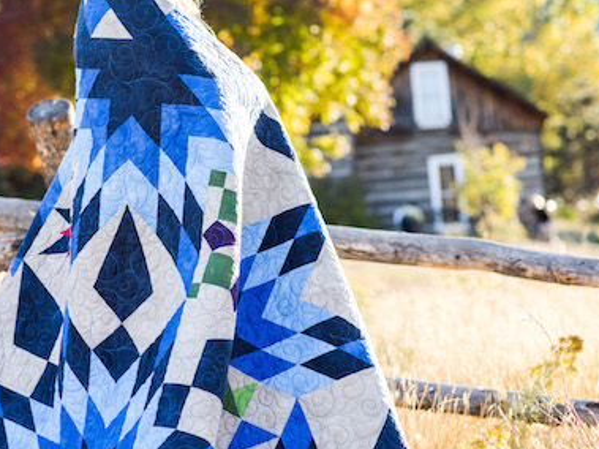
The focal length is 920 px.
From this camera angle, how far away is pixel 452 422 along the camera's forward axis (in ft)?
11.7

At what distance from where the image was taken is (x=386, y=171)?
23545 mm

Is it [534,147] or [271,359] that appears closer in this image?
[271,359]

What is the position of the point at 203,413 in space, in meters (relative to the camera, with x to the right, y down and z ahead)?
(-0.23, 0.46, 2.23)

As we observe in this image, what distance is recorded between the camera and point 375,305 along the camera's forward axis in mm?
5200

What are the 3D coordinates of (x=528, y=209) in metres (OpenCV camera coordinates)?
(5.78, -0.39, 23.82)

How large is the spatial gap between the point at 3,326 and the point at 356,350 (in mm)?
991

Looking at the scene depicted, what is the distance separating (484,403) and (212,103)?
67.2 inches

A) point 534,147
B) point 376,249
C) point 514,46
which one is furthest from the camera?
point 514,46

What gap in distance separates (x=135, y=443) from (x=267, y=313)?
52 cm

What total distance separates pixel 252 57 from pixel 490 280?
8.70m

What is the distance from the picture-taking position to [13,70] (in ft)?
52.6

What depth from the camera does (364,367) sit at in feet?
8.15

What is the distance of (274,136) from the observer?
8.83ft

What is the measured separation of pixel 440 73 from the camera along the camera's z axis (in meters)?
24.1

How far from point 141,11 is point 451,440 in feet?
6.32

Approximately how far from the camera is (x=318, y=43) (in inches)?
534

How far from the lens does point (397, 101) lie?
24.0m

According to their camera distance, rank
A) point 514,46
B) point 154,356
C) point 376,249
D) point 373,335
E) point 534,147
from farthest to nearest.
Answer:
point 514,46 > point 534,147 > point 373,335 > point 376,249 > point 154,356

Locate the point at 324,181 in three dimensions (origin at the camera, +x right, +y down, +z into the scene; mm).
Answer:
(612, -1065, 22581)

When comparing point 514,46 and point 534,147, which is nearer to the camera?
point 534,147

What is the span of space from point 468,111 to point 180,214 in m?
22.5
